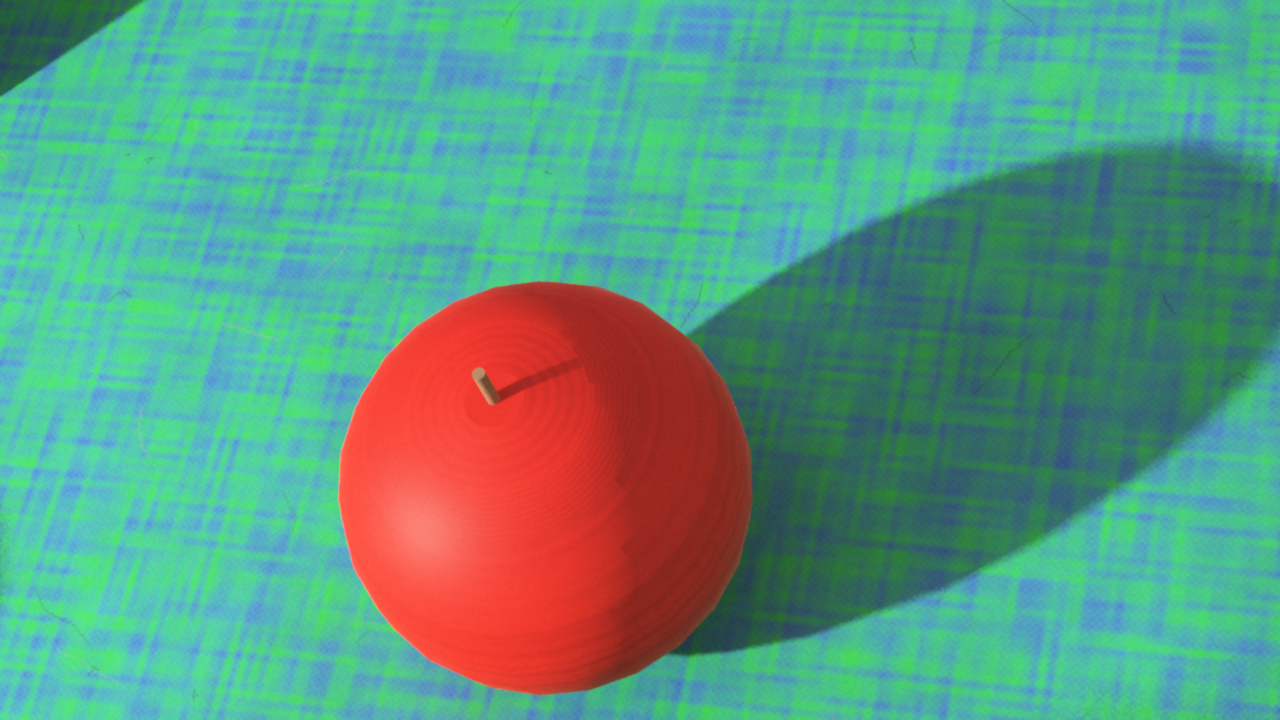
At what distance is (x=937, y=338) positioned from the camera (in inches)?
23.28

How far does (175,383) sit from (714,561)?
0.519 feet

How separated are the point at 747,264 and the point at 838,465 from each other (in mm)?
55

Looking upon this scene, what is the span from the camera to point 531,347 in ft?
1.726

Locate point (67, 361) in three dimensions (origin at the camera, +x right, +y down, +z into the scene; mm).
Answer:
(-131, 0, 641)

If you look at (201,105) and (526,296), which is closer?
(526,296)

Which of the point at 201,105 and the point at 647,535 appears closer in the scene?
the point at 647,535

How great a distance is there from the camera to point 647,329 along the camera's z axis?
0.536 m

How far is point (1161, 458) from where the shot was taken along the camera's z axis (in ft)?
1.857

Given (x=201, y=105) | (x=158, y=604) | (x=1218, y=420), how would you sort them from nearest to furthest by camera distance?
1. (x=1218, y=420)
2. (x=158, y=604)
3. (x=201, y=105)

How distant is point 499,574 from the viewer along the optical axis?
51.6 centimetres

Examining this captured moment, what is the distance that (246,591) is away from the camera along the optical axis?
23.67 inches

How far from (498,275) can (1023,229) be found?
0.384 ft

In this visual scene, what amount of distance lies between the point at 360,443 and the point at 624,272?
0.336 ft

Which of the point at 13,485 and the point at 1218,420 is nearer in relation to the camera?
the point at 1218,420

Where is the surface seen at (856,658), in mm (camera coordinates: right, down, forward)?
(43, 60, 561)

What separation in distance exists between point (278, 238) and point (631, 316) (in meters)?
0.135

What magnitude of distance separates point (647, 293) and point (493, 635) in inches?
4.56

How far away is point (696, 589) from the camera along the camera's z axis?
1.745ft

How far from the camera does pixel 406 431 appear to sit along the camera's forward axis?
0.525 m

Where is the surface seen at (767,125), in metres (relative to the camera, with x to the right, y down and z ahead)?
(0.029, -0.053, 0.627)

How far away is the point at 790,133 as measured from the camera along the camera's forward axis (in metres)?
0.625

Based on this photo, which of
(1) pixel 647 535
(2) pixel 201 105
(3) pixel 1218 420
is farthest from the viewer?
(2) pixel 201 105
